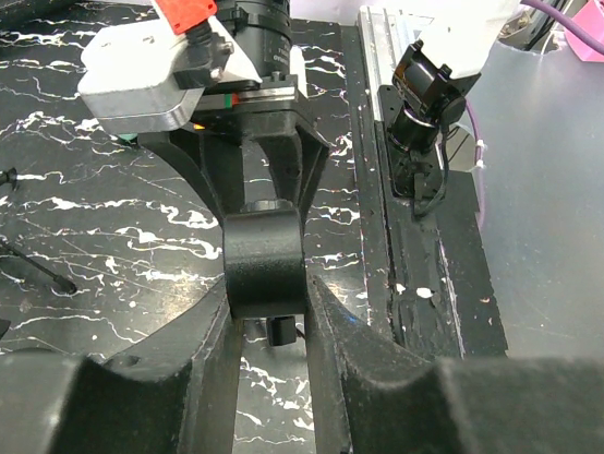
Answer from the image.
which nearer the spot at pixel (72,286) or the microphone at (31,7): The spot at pixel (72,286).
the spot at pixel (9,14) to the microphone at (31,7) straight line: 3.3 cm.
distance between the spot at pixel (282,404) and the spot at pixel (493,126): 50.8 cm.
